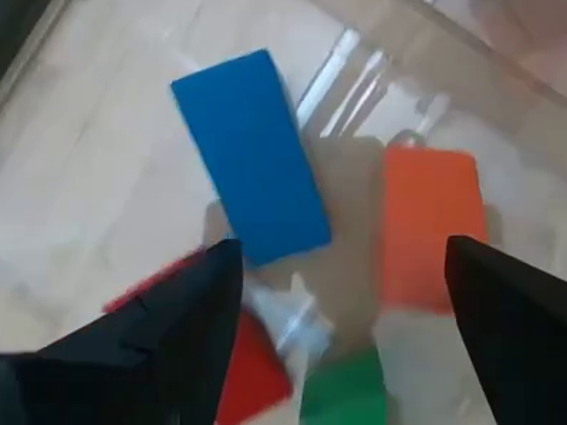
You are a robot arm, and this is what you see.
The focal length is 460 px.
Sanity check: how long is the blue block at (232, 98) really?
6.1 cm
Let me know whether the blue block at (232, 98) exceeds 5 cm in width.
nope
Tell me how far it is between the orange block at (434, 202) and the blue block at (232, 98).
7.0 cm
Estimate how far from the lens the orange block at (434, 202) is.
14.4 cm
